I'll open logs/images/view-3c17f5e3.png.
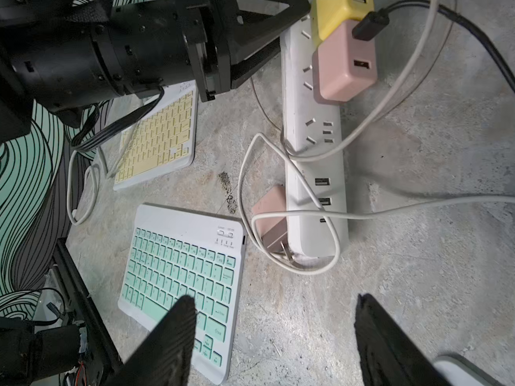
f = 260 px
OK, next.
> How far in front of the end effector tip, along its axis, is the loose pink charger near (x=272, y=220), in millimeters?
123 mm
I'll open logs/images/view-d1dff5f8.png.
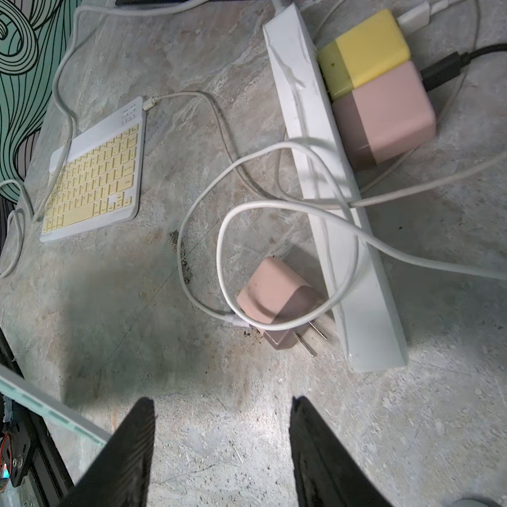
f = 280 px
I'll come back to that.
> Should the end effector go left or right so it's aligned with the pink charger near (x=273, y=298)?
right
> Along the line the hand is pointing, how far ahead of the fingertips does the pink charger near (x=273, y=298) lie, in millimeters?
87 mm
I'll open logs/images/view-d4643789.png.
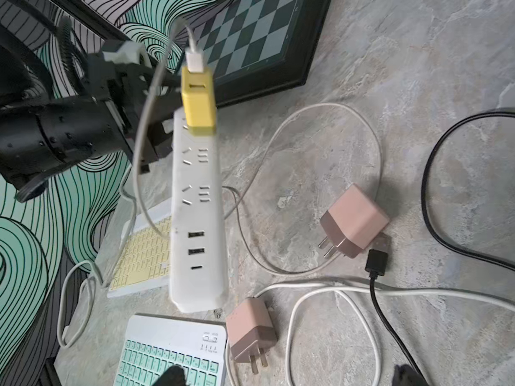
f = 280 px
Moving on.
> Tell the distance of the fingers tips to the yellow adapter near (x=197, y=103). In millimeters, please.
215 mm
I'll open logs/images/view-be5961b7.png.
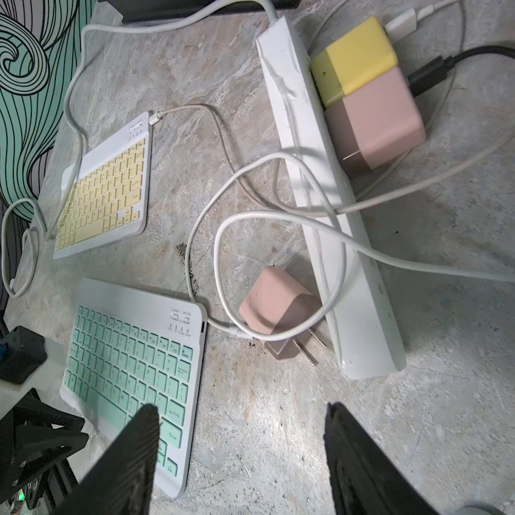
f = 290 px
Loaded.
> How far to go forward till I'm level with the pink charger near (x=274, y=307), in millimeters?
88 mm
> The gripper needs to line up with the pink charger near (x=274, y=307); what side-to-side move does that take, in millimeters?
23 mm right
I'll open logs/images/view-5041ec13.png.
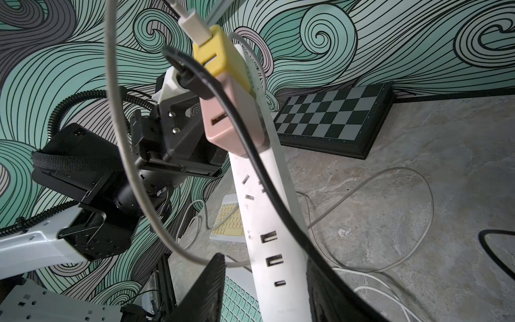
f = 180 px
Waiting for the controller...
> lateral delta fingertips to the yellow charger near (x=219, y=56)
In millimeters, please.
29 mm left
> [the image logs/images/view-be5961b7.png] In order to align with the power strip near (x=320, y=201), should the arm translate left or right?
right
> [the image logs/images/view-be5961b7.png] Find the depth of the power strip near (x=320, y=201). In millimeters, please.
157 mm
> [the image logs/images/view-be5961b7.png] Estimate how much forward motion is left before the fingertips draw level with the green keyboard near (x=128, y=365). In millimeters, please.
163 mm
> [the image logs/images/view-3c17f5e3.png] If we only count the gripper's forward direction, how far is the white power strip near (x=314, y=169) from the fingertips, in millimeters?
113 mm
